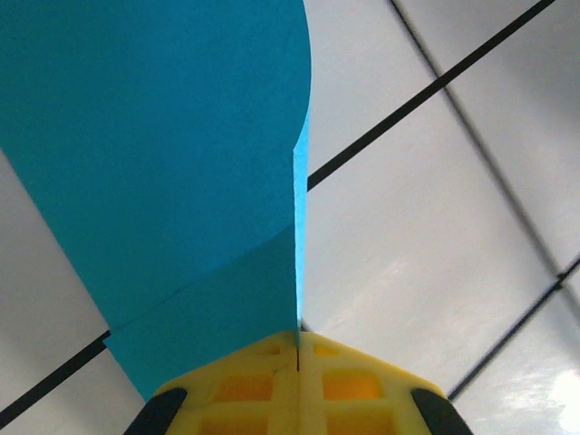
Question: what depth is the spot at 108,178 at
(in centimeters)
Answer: About 9.8cm.

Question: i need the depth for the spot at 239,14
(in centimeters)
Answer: Estimated at 9.3cm.

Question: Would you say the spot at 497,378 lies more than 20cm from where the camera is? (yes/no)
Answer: no

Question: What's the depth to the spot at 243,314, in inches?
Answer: It's roughly 3.9in from the lens.

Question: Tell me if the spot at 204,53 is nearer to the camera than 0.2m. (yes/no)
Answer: yes

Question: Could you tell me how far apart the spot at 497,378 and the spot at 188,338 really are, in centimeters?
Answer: Roughly 12.5cm in a straight line.

